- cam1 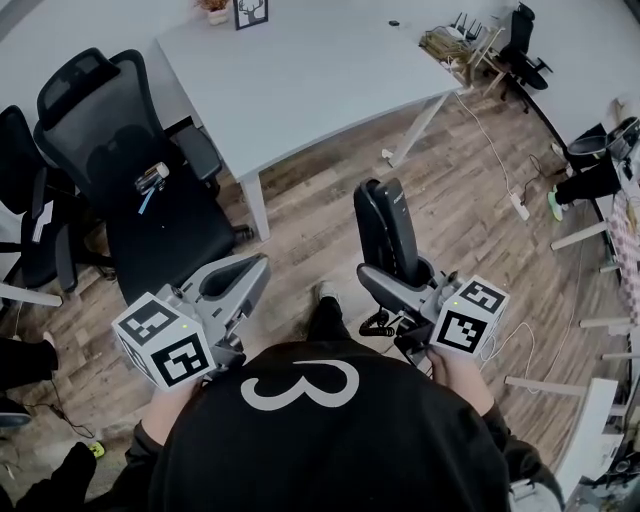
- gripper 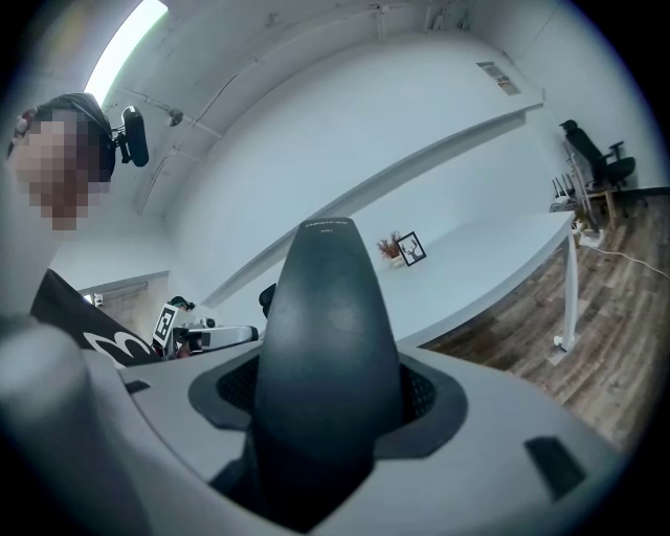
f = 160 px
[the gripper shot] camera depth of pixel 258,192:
134 centimeters.
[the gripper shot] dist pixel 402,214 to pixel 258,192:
133 centimeters.
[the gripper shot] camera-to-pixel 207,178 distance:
144 centimeters.
